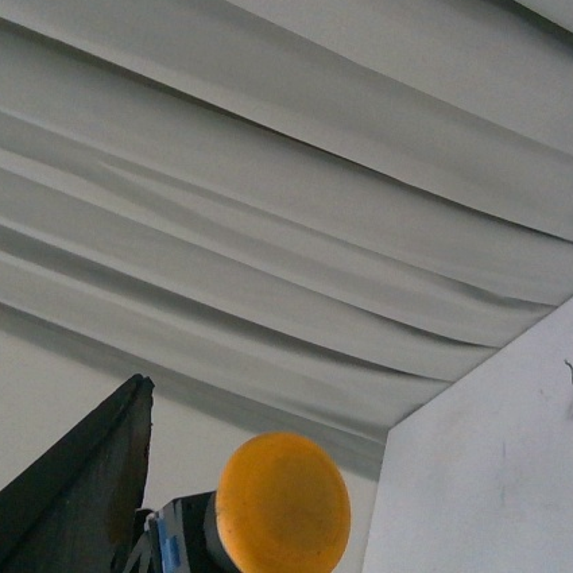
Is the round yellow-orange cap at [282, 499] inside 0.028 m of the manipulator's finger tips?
Nope.
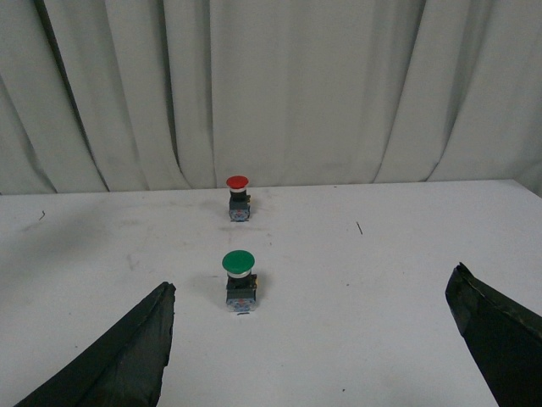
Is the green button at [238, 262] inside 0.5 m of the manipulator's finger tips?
Yep.
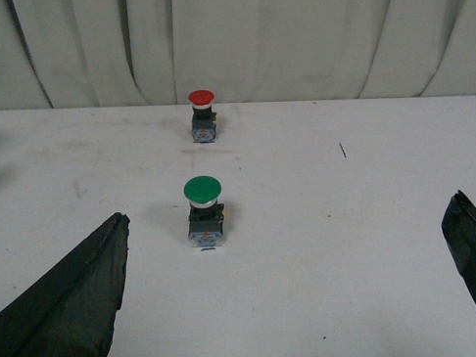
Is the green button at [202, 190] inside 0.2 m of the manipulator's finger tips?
Nope.
